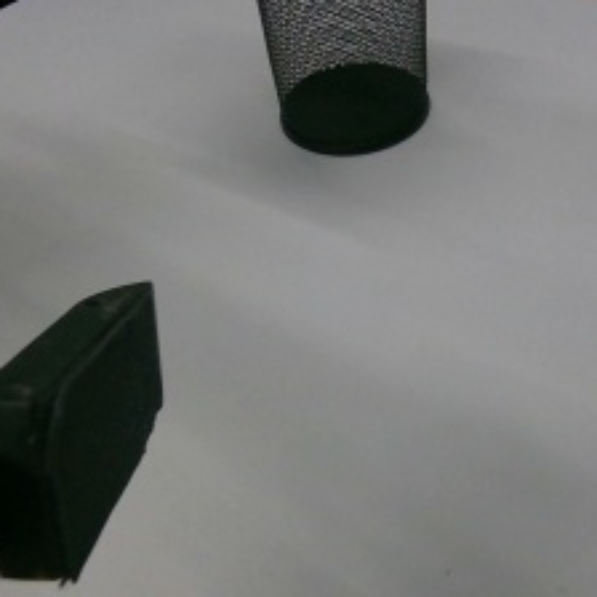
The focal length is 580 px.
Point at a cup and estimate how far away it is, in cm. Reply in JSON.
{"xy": [350, 49], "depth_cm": 25.7}
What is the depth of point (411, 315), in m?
0.226
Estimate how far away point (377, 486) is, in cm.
18.4
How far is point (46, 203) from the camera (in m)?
0.304
